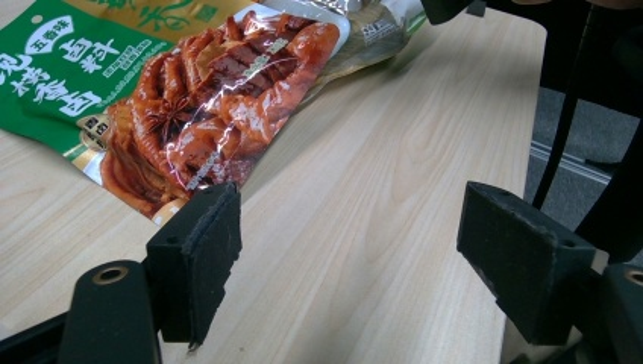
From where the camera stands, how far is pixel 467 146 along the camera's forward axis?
0.233 meters

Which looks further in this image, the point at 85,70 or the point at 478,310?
the point at 85,70

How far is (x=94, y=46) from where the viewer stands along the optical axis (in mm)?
228

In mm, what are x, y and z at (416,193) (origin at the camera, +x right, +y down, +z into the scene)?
(58, 7, 200)

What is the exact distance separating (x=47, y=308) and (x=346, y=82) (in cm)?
23.1

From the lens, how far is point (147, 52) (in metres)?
0.216

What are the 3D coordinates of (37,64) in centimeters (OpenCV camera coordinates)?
(-19.7, -8.2, 22.7)

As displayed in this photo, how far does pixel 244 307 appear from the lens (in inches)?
5.83

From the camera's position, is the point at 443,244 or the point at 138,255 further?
the point at 443,244

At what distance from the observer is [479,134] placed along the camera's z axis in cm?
24.2

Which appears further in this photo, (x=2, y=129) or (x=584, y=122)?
(x=584, y=122)

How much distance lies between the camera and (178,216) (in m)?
0.078

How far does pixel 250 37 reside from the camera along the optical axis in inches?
8.61

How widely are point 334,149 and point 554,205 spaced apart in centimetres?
109.6

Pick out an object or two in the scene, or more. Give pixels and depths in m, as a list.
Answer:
- meat packet [205, 97]: 0.193 m

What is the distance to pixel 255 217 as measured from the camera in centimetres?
17.9

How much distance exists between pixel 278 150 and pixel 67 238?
0.120 metres

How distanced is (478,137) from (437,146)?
37mm
